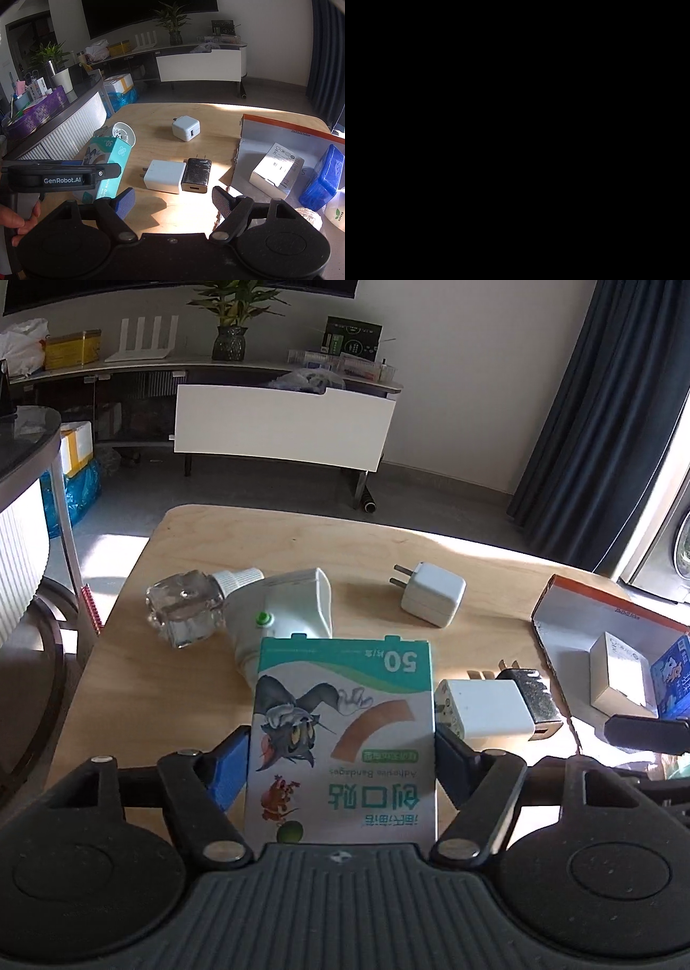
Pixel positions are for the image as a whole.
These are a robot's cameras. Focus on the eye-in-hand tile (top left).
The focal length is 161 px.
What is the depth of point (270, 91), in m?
1.145
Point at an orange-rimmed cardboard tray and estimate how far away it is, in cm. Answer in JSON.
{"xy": [280, 127], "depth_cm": 21.1}
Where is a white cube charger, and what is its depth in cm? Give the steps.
Position in the image: (186, 130)
Opposite edges: (172, 121), (198, 134)
Size in the image = sqrt((198 - 172)**2 + (134 - 121)**2) = 29 px
True size ~ 5.0 cm
Depth = focal length * true size / size in the image = 161 * 5.0 / 29 = 27.8 cm
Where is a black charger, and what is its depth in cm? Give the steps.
Position in the image: (196, 175)
Opposite edges: (183, 173), (209, 177)
Size in the image = sqrt((209 - 183)**2 + (177 - 173)**2) = 26 px
True size ~ 3.3 cm
Depth = focal length * true size / size in the image = 161 * 3.3 / 26 = 20.4 cm
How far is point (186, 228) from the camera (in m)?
0.172
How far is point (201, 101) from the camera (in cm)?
114.2
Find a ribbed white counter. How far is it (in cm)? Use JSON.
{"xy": [71, 137], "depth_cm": 50.6}
